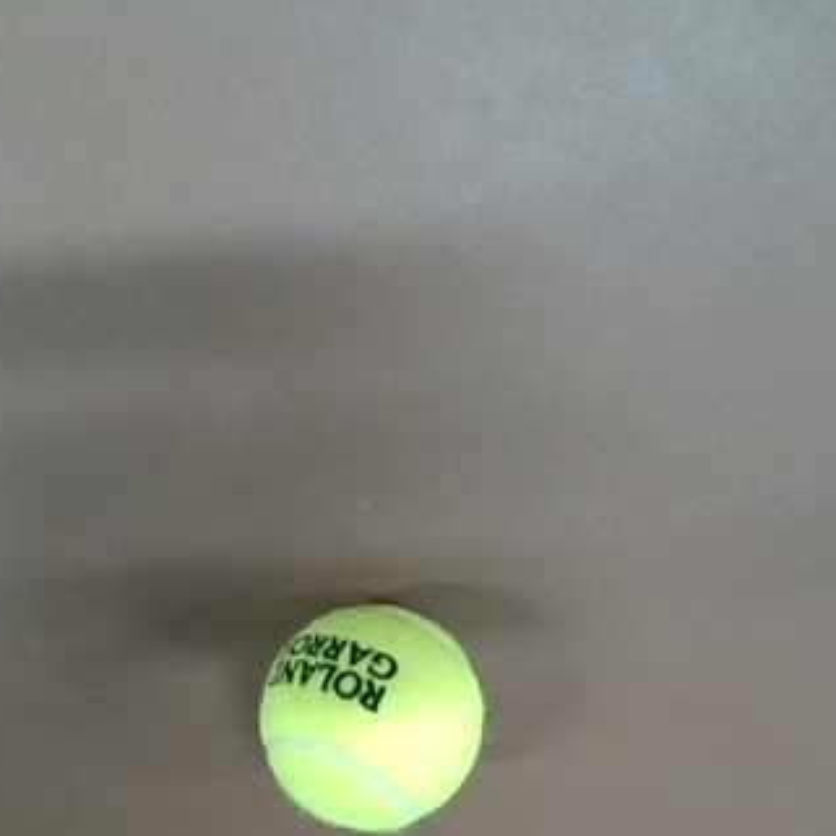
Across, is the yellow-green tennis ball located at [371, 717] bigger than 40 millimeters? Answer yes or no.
yes
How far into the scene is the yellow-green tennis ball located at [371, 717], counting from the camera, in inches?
Somewhere near 11.1 inches.
